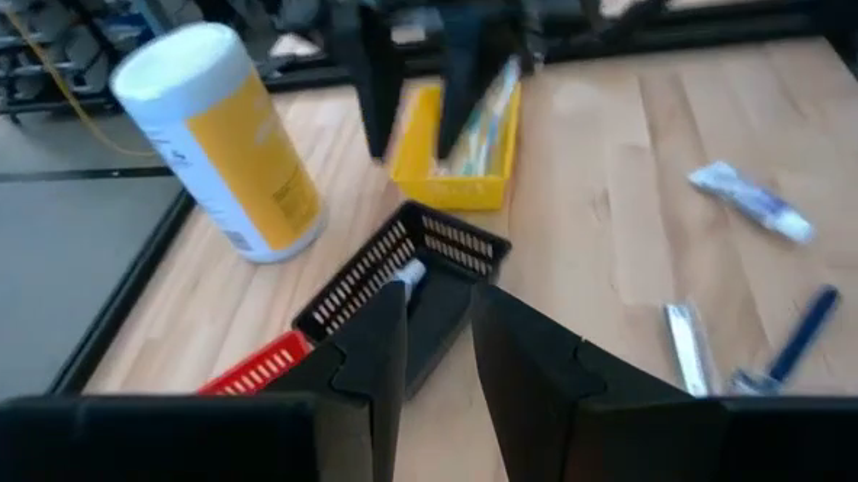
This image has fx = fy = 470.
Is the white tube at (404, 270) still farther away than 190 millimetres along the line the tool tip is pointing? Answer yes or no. yes
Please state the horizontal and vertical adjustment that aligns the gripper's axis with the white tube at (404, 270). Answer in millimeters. 5 millimetres to the left / 126 millimetres down
